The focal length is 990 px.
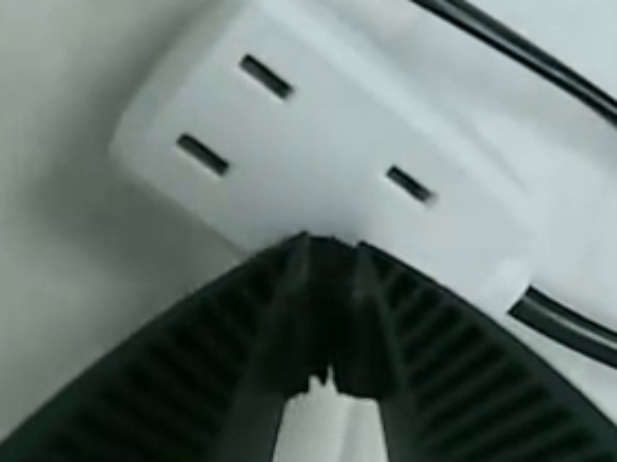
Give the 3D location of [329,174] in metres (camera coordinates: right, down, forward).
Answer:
(0.003, -0.008, 0.138)

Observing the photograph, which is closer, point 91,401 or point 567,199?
point 91,401

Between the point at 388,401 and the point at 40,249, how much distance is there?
0.056 meters

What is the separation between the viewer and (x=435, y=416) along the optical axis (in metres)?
0.101

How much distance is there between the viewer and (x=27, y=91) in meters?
0.138

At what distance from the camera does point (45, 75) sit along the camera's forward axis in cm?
13.8

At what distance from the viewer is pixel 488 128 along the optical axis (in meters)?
0.155

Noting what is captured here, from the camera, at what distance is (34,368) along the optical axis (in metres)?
0.144

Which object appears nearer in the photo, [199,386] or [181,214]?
[199,386]

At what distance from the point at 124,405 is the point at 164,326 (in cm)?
1.4

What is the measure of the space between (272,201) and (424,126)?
0.078ft

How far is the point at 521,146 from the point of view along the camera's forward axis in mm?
156

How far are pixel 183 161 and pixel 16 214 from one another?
0.078 ft

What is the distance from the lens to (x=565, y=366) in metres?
0.164

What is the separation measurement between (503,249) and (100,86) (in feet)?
0.202

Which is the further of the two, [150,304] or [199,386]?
[150,304]

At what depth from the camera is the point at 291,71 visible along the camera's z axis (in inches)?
5.20

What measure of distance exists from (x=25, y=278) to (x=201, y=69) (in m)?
0.038

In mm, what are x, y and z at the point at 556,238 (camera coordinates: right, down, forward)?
(40, 1, 159)

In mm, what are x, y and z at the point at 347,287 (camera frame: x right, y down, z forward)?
(5, 7, 128)

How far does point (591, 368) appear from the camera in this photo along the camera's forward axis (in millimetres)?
165
